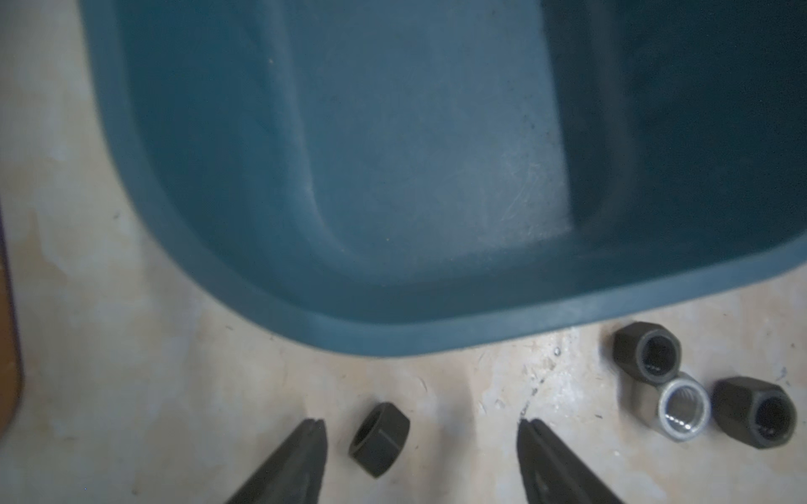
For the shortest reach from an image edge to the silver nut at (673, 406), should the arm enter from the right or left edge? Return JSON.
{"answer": "right"}

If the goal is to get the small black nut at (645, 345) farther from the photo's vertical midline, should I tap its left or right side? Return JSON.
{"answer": "left"}

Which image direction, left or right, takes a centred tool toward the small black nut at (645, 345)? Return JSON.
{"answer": "right"}

